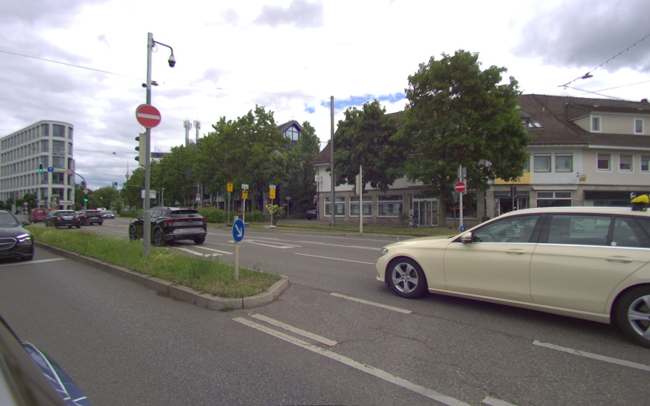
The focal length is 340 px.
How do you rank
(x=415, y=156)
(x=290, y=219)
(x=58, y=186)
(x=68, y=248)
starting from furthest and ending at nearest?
(x=58, y=186), (x=290, y=219), (x=415, y=156), (x=68, y=248)

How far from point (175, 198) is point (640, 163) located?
71854 millimetres

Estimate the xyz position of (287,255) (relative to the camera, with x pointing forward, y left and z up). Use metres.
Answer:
(10.56, 1.01, -1.62)

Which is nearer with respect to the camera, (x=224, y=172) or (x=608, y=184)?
(x=608, y=184)

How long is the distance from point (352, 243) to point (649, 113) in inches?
1206

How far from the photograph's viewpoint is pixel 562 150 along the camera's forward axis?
89.2ft

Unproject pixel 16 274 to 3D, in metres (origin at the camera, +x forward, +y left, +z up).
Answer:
(7.99, 7.19, -1.67)

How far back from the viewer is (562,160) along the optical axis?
1086 inches

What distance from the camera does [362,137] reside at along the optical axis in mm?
25164

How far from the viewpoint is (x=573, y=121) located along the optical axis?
2915 centimetres

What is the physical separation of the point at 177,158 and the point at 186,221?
2278 inches

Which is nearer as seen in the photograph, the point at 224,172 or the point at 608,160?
the point at 608,160

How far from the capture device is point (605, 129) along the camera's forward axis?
28.2 metres

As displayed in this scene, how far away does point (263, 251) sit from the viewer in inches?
464

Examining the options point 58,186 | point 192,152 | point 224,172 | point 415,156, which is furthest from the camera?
point 58,186

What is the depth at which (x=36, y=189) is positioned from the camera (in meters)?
74.9

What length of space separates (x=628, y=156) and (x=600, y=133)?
118 inches

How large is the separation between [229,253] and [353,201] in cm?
2540

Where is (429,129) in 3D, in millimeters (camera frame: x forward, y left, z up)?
(21333, -6914, 4435)

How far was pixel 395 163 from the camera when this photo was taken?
28.0 m

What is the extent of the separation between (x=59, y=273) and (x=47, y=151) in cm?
9035

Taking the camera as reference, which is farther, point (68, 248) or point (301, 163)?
point (301, 163)

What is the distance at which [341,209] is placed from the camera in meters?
36.6
